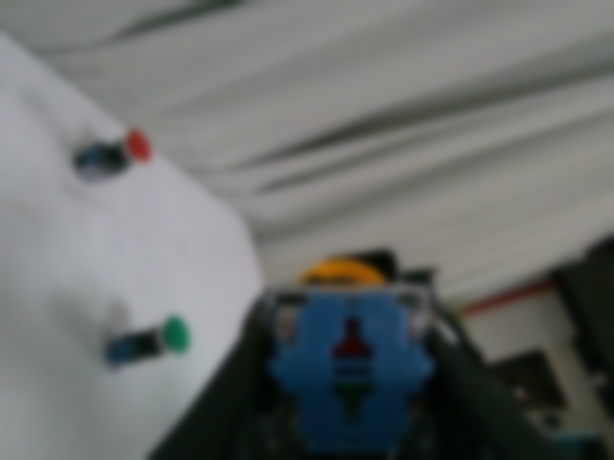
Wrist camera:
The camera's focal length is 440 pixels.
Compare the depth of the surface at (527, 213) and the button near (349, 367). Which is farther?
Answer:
The surface at (527, 213).
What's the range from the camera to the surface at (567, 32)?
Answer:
604 mm.
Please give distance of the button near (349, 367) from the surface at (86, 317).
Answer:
393 mm.
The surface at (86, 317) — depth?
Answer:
406 mm.
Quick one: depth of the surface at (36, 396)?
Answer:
326 mm.
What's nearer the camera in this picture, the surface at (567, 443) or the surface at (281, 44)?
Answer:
The surface at (567, 443).
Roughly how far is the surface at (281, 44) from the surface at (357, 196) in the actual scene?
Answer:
518 mm.
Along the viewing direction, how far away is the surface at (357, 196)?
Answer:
982 mm.
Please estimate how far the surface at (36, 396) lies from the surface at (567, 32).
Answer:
748 mm.
